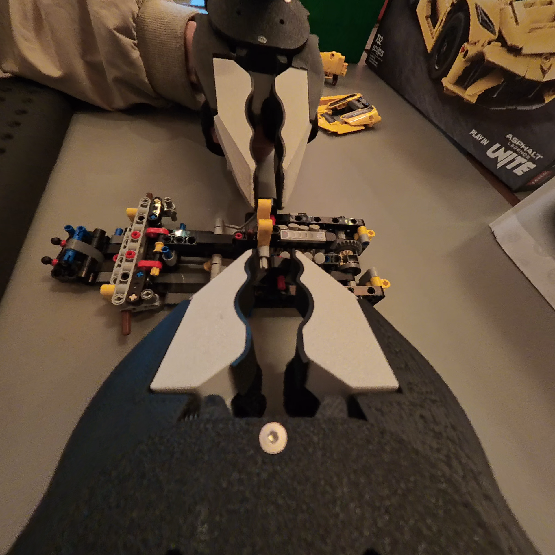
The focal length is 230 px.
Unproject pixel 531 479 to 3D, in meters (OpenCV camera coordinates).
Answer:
(0.155, 0.124, 0.142)

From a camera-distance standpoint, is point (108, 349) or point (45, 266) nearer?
point (108, 349)

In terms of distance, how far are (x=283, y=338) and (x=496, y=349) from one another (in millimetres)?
171

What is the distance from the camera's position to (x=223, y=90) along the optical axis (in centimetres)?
15.5

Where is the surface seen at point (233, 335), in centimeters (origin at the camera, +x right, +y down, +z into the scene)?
(-1.5, 2.0, 7.9)

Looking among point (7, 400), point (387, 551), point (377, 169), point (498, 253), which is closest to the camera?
point (387, 551)

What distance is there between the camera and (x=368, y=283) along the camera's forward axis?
18.0cm

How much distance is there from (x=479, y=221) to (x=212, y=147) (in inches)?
11.80

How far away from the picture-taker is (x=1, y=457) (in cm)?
11.9

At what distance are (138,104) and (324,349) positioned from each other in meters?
0.383

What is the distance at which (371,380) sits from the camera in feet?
0.212

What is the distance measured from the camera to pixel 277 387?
0.152 m

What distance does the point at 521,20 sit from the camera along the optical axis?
259mm

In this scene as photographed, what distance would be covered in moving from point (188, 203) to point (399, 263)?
0.683 feet

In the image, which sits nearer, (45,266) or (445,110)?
(45,266)

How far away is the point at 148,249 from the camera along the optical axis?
0.553ft

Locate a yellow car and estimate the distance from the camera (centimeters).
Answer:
(480, 75), 30.1 centimeters

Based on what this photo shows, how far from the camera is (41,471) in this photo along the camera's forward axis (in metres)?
0.118
